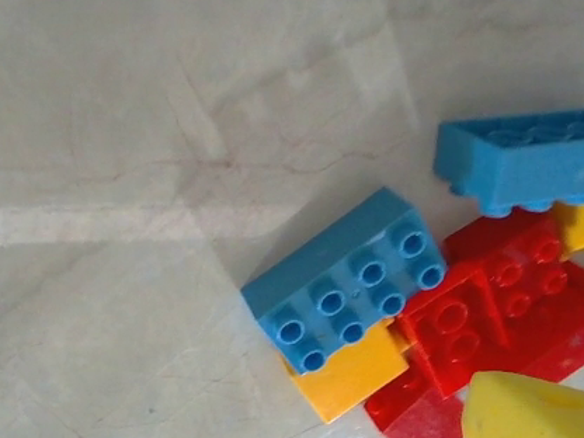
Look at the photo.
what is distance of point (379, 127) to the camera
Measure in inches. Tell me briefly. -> In camera coordinates, point (379, 127) has a depth of 7.4 in.
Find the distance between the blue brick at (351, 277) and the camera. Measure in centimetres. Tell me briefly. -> In camera coordinates, the blue brick at (351, 277) has a depth of 18.5 cm.
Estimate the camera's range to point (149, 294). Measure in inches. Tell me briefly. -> Point (149, 294) appears at a camera distance of 7.2 in.
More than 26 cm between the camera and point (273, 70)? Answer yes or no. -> no
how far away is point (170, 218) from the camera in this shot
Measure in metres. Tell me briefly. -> In this image, the depth of point (170, 218) is roughly 0.174 m.
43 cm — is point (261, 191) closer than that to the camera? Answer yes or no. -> yes
